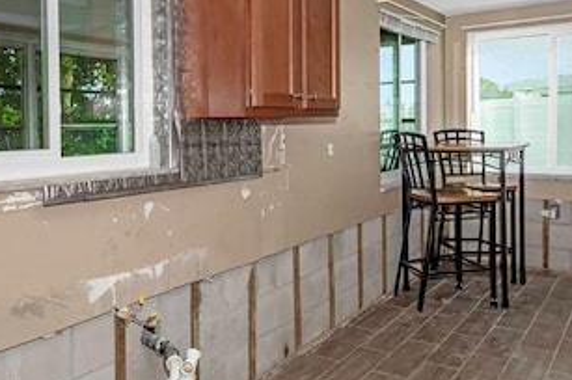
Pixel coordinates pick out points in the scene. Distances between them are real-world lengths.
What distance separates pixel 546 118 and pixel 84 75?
3984 mm

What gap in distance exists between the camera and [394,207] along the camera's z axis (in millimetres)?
4167

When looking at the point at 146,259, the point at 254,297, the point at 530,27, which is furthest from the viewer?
the point at 530,27

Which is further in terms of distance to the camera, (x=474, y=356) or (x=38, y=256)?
(x=474, y=356)

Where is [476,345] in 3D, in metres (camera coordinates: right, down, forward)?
(1.03, 0.84, 3.21)

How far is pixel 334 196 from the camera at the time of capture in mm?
3384

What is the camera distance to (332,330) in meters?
3.38

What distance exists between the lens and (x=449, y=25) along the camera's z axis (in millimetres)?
4954

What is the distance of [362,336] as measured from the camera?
10.9 feet

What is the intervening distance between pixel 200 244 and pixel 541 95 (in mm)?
3586

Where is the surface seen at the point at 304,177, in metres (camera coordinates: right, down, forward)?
(0.09, -0.07, 3.07)

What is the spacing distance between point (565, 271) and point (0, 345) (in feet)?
14.1

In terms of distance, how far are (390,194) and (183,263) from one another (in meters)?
2.21

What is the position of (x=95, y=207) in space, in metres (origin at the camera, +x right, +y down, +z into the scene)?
(-0.66, 0.06, 1.87)

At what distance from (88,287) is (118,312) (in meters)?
0.17

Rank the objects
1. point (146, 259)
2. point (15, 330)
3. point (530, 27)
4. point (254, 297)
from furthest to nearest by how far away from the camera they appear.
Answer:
1. point (530, 27)
2. point (254, 297)
3. point (146, 259)
4. point (15, 330)

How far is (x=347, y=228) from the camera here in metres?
3.55

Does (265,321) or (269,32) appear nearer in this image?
(269,32)

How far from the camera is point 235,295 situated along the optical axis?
2577 millimetres

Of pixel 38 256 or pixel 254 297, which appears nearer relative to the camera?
pixel 38 256

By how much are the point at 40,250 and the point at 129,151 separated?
0.59 m

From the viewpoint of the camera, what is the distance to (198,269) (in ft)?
7.63

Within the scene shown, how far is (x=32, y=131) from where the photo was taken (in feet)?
5.89
